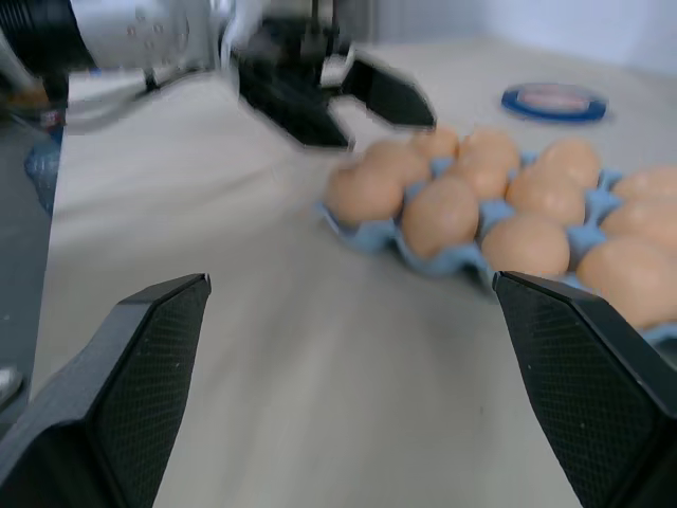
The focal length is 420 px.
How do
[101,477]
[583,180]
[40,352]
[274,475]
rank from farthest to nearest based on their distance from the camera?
[583,180]
[40,352]
[274,475]
[101,477]

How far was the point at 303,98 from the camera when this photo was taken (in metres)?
0.227

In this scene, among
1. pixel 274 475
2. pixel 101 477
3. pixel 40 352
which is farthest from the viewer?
pixel 40 352

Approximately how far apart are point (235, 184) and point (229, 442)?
236 millimetres

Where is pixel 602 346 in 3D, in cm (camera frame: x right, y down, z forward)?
(4.2, 1.4, 6.5)

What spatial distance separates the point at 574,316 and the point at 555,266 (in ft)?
0.525

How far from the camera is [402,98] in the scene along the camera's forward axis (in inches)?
10.39

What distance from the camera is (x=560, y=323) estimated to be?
0.250 ft

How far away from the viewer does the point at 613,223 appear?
233 millimetres

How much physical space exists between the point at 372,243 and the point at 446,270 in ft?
0.164

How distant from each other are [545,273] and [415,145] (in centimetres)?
15.2

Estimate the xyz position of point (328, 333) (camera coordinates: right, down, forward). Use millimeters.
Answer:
(-3, 41, 215)

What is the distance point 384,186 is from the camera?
266mm

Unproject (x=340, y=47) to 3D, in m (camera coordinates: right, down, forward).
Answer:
(0.004, -0.128, 0.255)

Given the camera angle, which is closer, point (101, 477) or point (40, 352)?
point (101, 477)

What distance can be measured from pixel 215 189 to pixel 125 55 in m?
0.120

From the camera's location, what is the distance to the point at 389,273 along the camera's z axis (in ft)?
0.836

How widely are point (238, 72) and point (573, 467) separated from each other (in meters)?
0.241

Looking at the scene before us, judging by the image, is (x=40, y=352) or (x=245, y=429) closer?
(x=245, y=429)

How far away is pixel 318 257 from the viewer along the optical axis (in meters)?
0.269

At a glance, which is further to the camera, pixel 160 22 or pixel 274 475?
pixel 160 22

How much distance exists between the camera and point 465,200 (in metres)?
0.249

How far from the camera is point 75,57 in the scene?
0.252 meters
